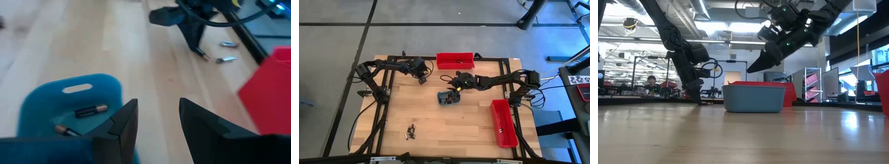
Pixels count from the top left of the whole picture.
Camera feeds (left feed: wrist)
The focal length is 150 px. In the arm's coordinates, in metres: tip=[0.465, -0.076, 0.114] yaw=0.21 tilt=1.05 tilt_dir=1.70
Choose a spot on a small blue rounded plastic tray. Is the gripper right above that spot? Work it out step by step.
Small blue rounded plastic tray: pixel (41, 98)
Where the gripper would land: (141, 149)
Gap right in the picture ≈ -0.123 m
Gap up in the picture ≈ 0.035 m
Picture right, in the arm's axes = (cos(yaw), sin(yaw)) = (cos(0.21), sin(0.21)) = (0.978, 0.208)
Picture up, in the arm's axes = (-sin(yaw), cos(yaw)) = (-0.208, 0.978)
Move = gap right · picture right + gap up · picture up = -0.123 · (0.978, 0.208) + 0.035 · (-0.208, 0.978) = (-0.128, 0.009) m
New position = tip + move = (0.465, -0.076) + (-0.128, 0.009) = (0.337, -0.067) m
Length of the move = √((-0.128)² + 0.009²) = 0.128 m
Lined up (within 0.02 m)? 0.128 ≥ 0.02, so no
